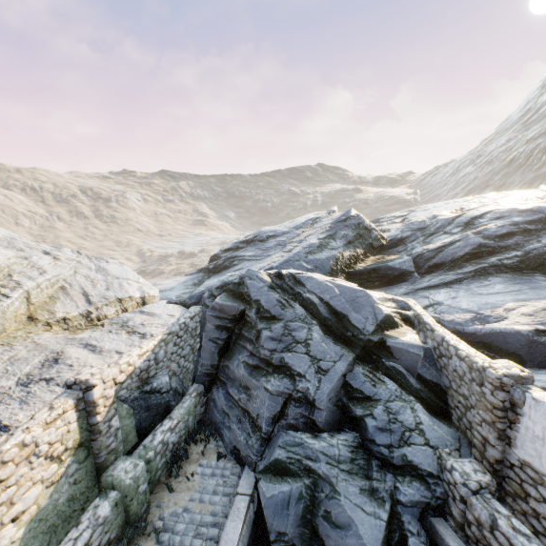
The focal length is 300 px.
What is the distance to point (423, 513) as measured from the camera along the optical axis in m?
6.55

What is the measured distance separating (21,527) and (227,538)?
144 inches

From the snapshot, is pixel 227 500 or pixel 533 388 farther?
pixel 227 500

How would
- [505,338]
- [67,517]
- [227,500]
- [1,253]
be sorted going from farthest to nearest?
[1,253] > [505,338] > [227,500] > [67,517]

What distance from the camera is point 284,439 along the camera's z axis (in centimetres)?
745

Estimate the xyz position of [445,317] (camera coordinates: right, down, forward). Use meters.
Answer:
(6.16, 1.60, 10.93)

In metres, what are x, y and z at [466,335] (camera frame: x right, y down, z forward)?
(6.38, 2.08, 10.10)

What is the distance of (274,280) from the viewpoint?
10315mm

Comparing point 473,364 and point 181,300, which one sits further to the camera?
point 181,300

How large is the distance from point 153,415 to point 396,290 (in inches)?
435

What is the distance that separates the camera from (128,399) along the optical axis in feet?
26.0

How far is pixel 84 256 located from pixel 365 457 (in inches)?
678

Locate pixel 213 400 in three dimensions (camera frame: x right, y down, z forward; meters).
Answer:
(-1.97, 4.25, 10.16)

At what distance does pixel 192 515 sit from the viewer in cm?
682

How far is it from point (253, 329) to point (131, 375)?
11.8 feet

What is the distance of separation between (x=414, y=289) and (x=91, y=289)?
1481 centimetres

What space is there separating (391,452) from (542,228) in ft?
46.1

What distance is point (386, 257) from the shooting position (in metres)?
15.8

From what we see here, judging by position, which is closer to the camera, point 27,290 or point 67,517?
point 67,517

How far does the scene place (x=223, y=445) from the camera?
29.2 ft

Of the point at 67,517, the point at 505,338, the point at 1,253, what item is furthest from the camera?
the point at 1,253

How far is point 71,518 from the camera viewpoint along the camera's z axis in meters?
6.23

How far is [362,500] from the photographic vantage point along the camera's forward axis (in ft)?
21.2
